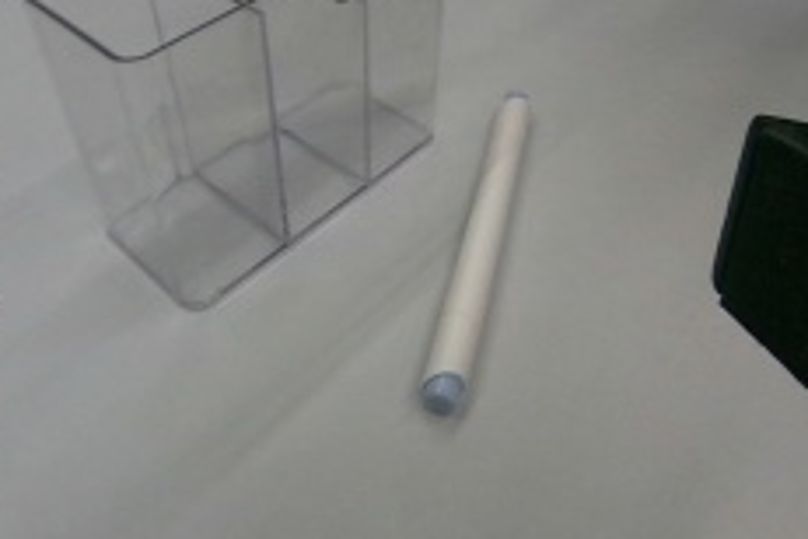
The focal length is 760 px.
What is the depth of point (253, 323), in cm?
25.5
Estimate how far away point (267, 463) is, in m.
0.22
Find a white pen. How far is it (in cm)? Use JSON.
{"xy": [470, 288], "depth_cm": 24.3}
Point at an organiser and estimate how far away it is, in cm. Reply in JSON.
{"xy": [243, 26], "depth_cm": 20.7}
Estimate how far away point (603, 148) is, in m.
0.30
